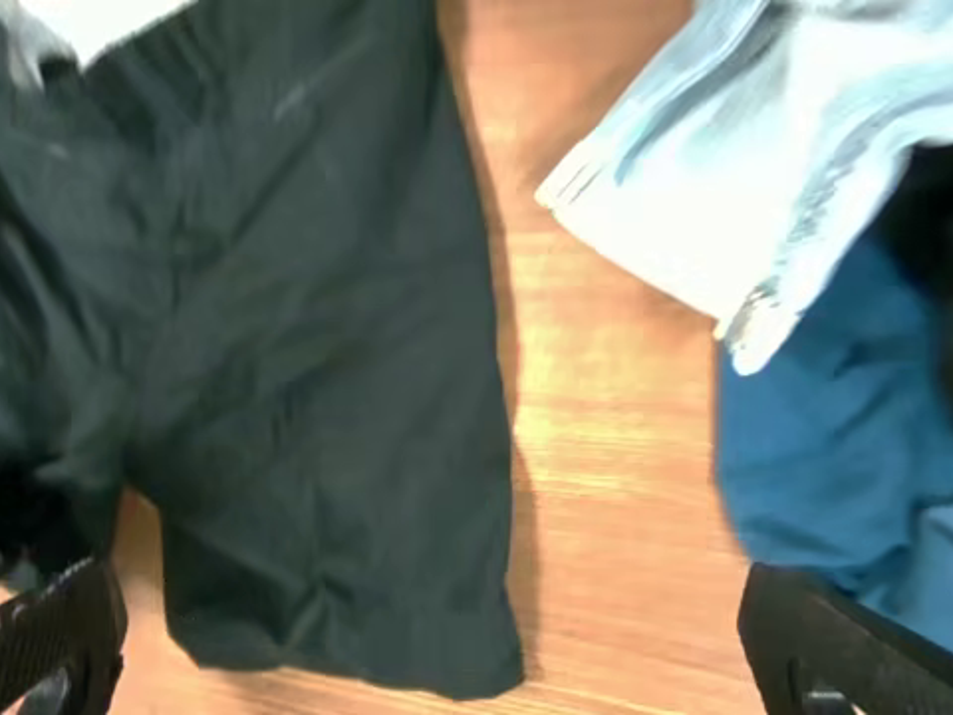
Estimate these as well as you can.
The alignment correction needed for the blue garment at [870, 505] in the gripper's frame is 20.0 centimetres to the right and 11.9 centimetres down.
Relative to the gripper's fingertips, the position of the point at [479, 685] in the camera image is lower.
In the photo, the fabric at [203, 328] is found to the left of the gripper.
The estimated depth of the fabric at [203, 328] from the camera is 45.1 centimetres.
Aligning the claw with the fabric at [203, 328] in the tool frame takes 17.3 centimetres to the left and 9.9 centimetres down.
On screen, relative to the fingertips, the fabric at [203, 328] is higher.
